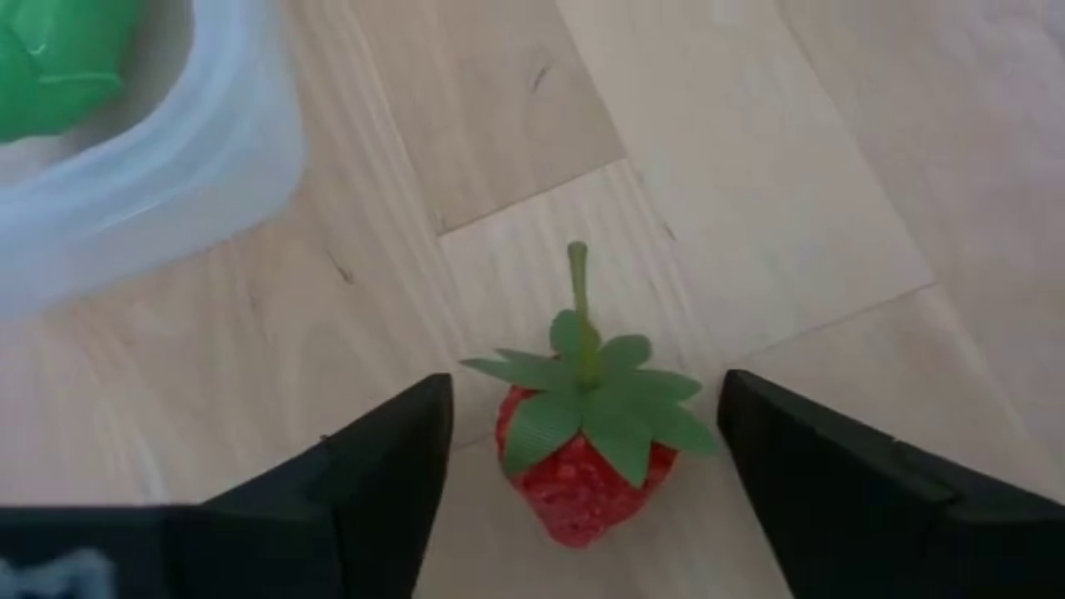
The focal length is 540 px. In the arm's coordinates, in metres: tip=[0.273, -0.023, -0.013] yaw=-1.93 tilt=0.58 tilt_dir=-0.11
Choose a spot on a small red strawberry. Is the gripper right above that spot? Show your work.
Small red strawberry: at (583, 458)
Where the gripper would land: (587, 392)
Offset right in the image ≈ 0.001 m
Offset up in the image ≈ -0.010 m
Image right, in the arm's axes = (cos(yaw), sin(yaw)) = (cos(-1.93), sin(-1.93)) = (-0.352, -0.936)
Image up, in the arm's axes = (-sin(yaw), cos(yaw)) = (0.936, -0.352)
Move = offset right * image right + offset up * image up = 0.001 * (-0.352, -0.936) + (-0.010) * (0.936, -0.352) = (-0.010, 0.003) m
Target = tip + move = (0.273, -0.023) + (-0.010, 0.003) = (0.263, -0.020) m
Length of the move = sqrt((-0.010)^2 + 0.003^2) = 0.010 m
Lined up (within 0.02 m)? 0.010 < 0.02, so yes
